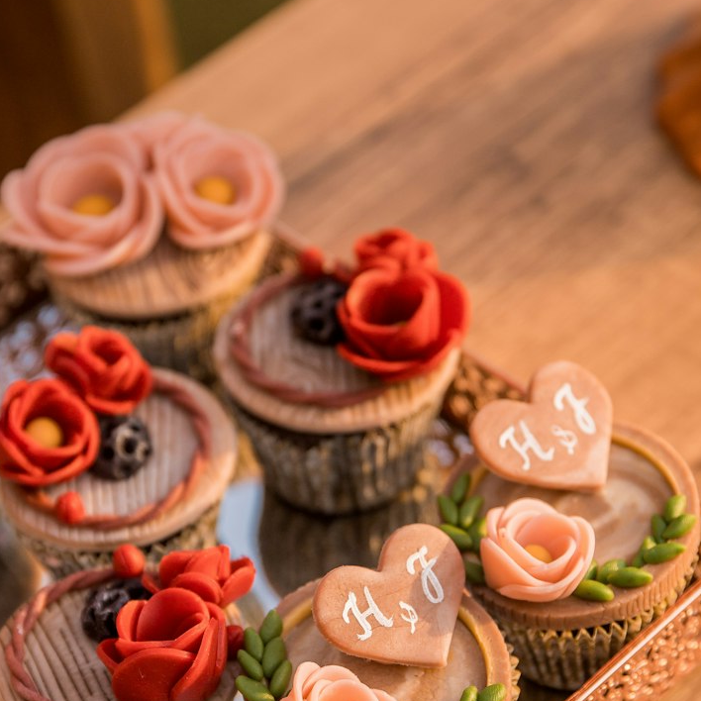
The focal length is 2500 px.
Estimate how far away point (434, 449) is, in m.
0.729
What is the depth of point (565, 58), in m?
0.839
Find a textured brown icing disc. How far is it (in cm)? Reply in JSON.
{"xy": [410, 692], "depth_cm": 61.2}
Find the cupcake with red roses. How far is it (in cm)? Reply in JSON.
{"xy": [345, 369], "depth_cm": 69.2}
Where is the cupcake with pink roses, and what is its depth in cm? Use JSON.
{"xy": [570, 524], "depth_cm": 62.7}
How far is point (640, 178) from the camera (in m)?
0.800
